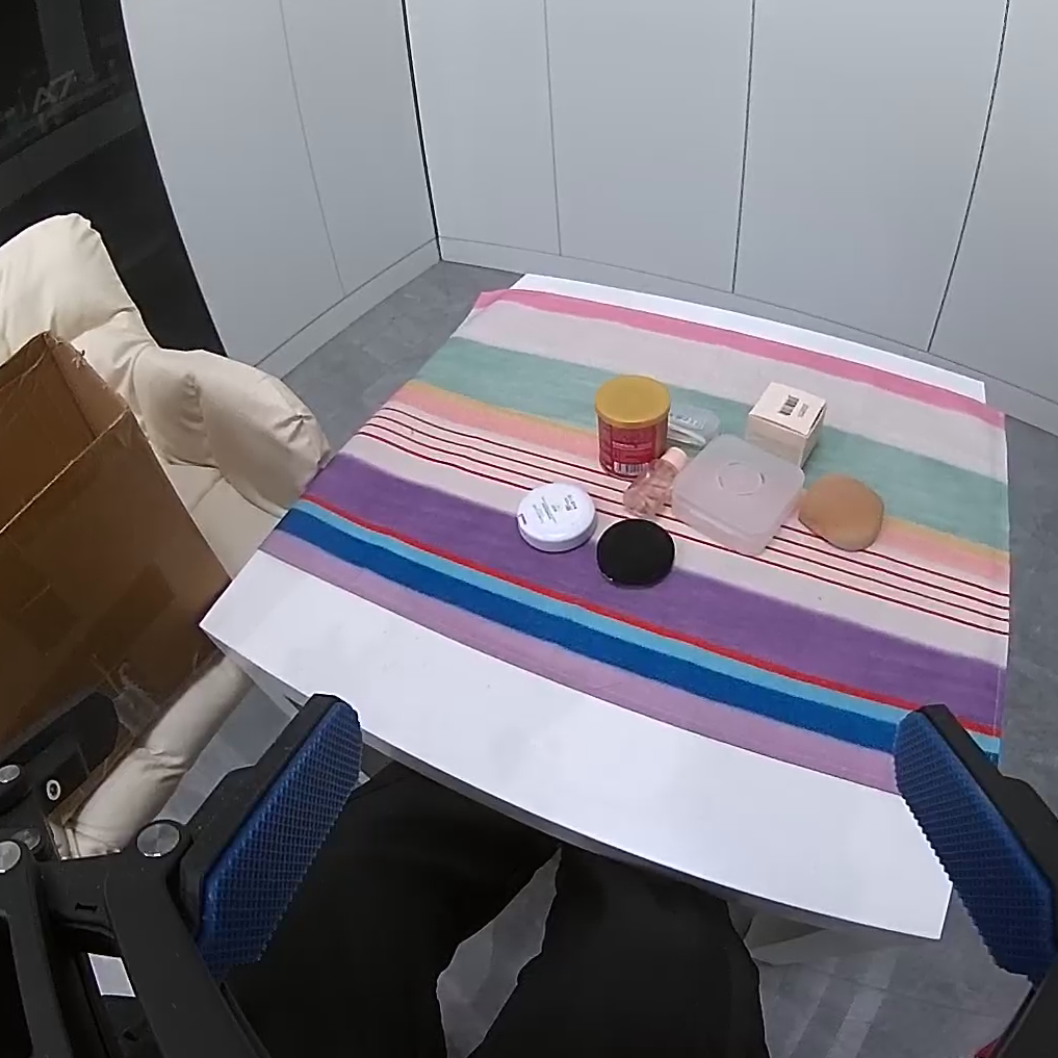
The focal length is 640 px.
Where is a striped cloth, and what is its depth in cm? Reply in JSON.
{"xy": [724, 635], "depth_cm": 40.6}
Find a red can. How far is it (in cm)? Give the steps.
Pixel: (630, 423)
Endpoints: (632, 376), (632, 478)
Size in the image = 478 - 376 = 102 px
Real size ≈ 7.7 cm
Depth = focal length × real size / size in the image = 640 × 7.7 / 102 = 48.3 cm
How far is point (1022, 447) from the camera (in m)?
1.181
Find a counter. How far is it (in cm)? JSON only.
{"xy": [515, 758], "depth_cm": 35.4}
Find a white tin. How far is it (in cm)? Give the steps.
Pixel: (555, 516)
Endpoints: (515, 518), (595, 518)
Size in the image = 595 - 515 = 80 px
Real size ≈ 5.7 cm
Depth = focal length × real size / size in the image = 640 × 5.7 / 80 = 45.6 cm
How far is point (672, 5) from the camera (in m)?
0.960
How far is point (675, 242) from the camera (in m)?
1.377
